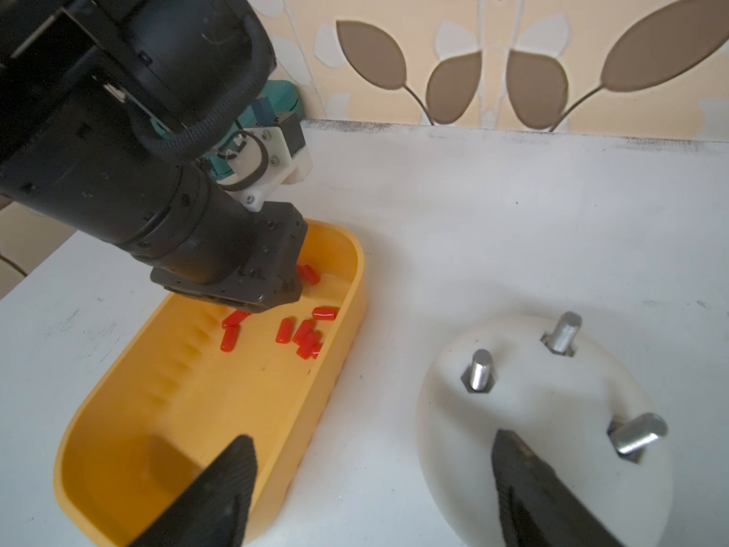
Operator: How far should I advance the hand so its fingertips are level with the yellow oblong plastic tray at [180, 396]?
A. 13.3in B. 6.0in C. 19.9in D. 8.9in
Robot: B
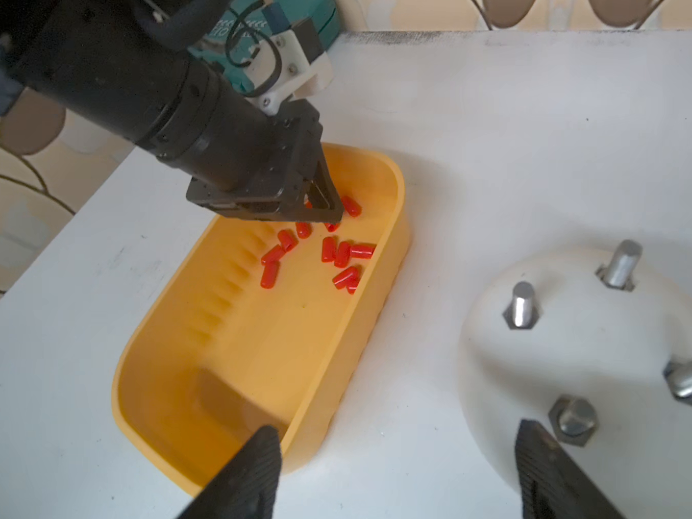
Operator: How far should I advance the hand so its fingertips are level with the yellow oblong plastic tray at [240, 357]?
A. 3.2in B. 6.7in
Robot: B
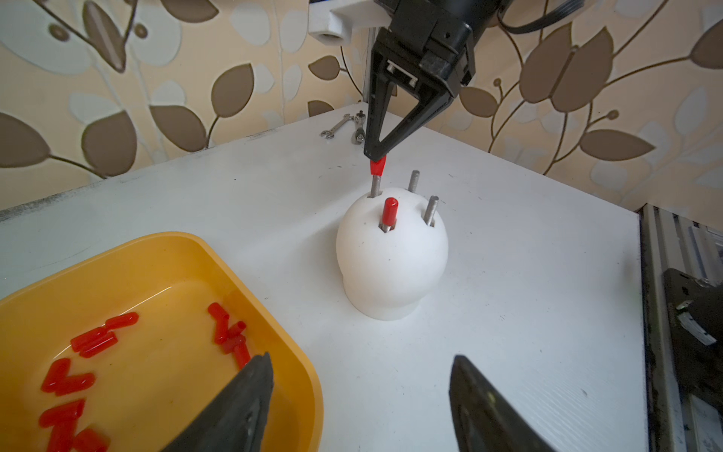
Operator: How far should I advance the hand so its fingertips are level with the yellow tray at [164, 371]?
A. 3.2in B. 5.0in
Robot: A
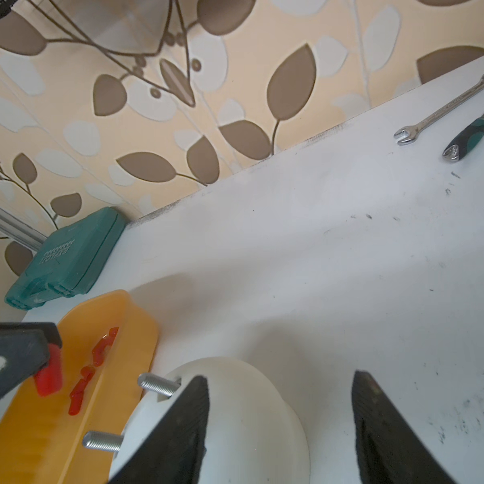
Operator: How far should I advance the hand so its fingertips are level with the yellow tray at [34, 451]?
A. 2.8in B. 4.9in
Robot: B
